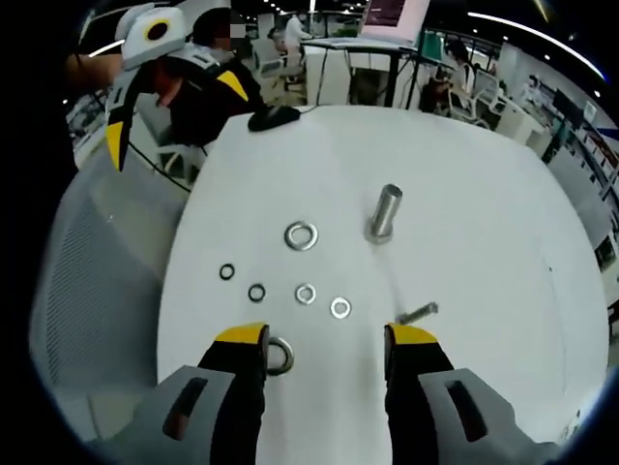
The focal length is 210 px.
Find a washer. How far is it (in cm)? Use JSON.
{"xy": [300, 225], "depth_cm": 22.2}
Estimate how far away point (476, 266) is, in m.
0.19
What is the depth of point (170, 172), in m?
0.84
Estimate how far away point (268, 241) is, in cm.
21.2
